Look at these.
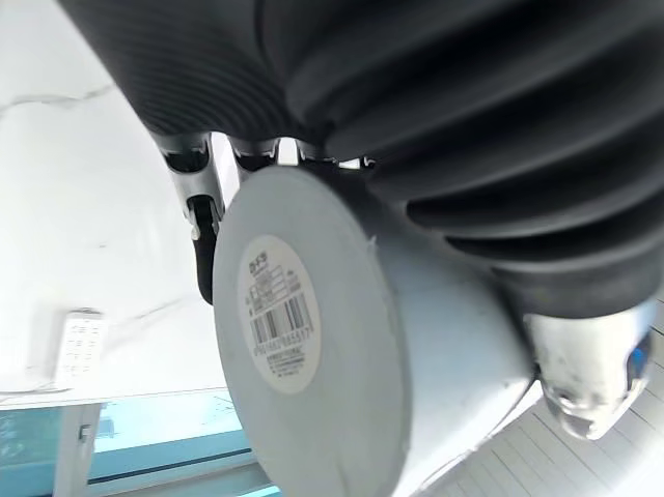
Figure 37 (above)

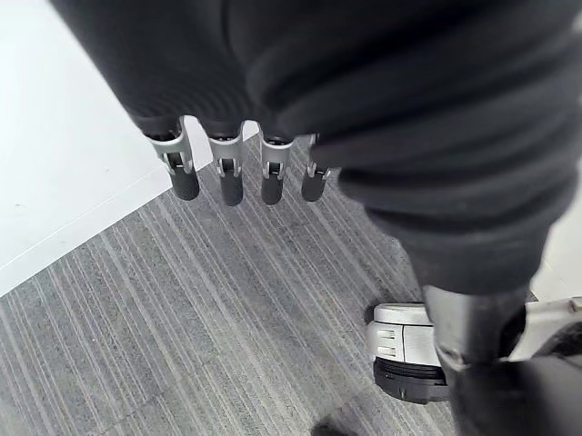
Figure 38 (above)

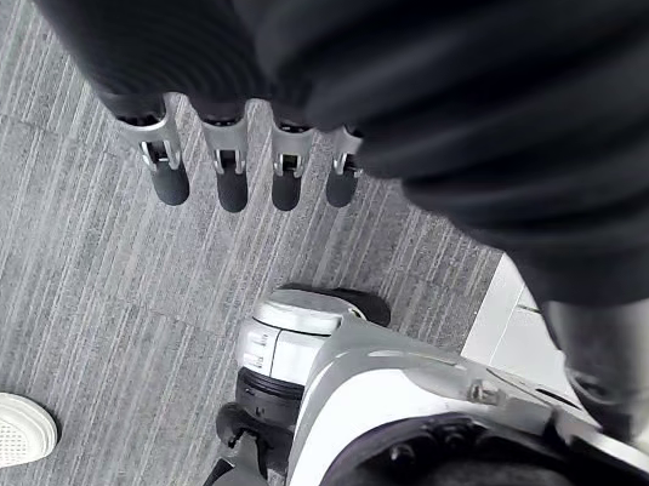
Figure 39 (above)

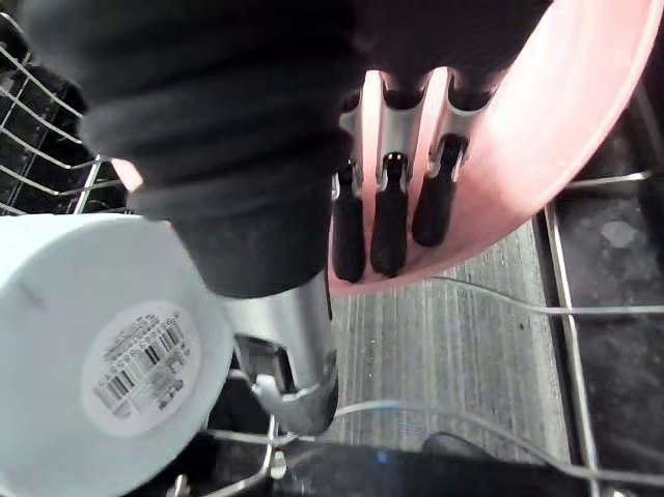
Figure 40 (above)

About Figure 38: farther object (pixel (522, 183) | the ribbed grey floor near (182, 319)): ribbed grey floor near (182, 319)
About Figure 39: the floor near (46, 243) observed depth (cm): 60.2
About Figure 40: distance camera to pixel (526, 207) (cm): 11.7
